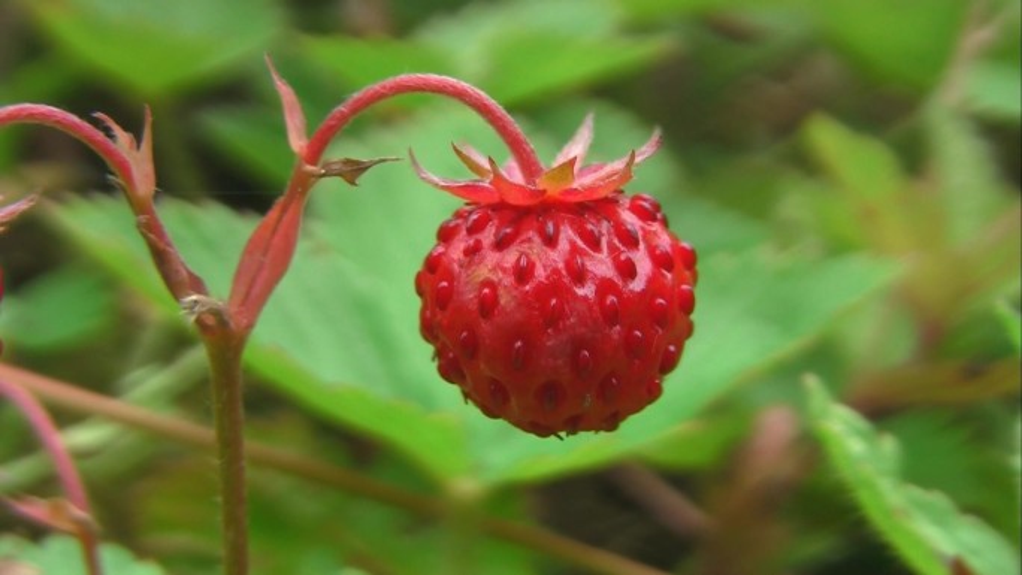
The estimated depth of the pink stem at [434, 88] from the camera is 95 millimeters.
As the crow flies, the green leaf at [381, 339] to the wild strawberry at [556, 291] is 40 millimeters.
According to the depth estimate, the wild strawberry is 98 millimeters from the camera.
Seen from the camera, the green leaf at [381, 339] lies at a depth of 136 millimeters.
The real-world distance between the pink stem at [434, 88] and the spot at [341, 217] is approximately 50 millimeters.
